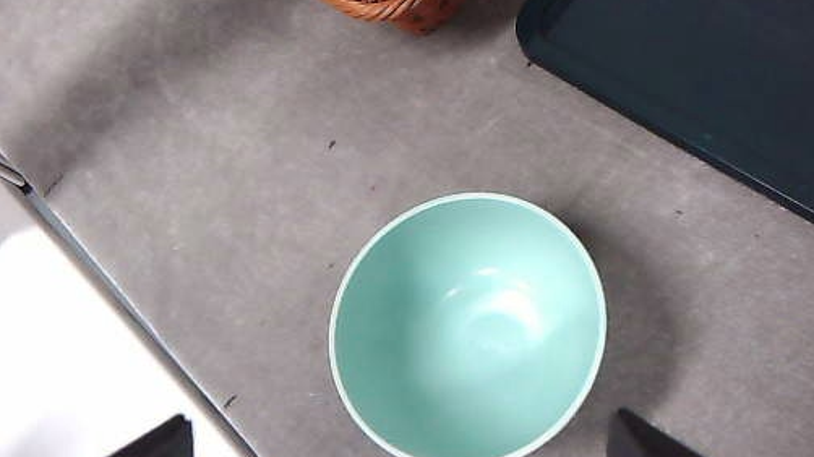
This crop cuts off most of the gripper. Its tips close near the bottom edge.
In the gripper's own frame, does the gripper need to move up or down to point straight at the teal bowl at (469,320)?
For pointing at the teal bowl at (469,320), the required vertical shift in the gripper's own frame is down.
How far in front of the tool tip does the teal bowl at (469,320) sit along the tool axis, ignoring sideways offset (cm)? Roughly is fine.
Along the tool axis, the teal bowl at (469,320) sits beyond the tool tip by 22cm.
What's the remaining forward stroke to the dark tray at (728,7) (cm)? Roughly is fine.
Counting only the direction the gripper points, the dark tray at (728,7) is ahead of the jaw tips by 29cm.
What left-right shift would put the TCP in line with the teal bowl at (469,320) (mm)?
For the fingers to line up with the teal bowl at (469,320), the hand should shift 34mm right.
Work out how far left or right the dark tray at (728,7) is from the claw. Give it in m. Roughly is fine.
Measured sideways from the fingers, the position of the dark tray at (728,7) is 0.16m right.
